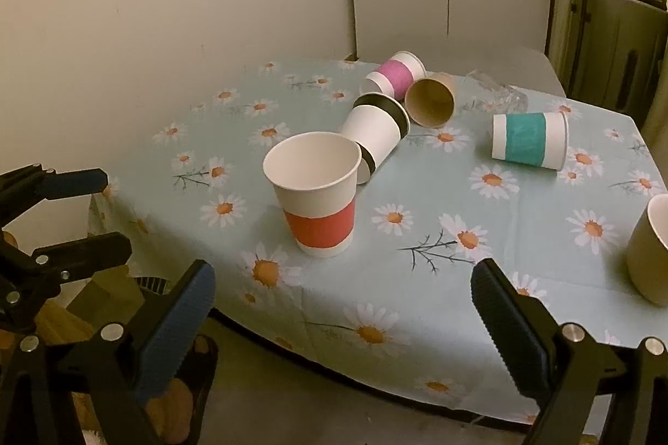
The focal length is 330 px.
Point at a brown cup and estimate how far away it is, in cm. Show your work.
Location: (432, 99)
Endpoints: (404, 100), (455, 100)
Span in the image = 455 - 404 = 51 px
Real span ≈ 6.9 cm
Depth = focal length · real span / span in the image = 330 · 6.9 / 51 = 44.6 cm
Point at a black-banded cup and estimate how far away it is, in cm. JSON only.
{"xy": [378, 134], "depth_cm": 35.0}
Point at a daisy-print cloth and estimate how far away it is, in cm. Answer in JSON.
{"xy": [508, 237], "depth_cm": 28.5}
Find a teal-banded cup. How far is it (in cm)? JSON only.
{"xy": [527, 139], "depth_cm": 33.1}
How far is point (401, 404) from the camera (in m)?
0.500
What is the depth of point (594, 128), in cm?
42.4
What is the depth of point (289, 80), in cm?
62.7
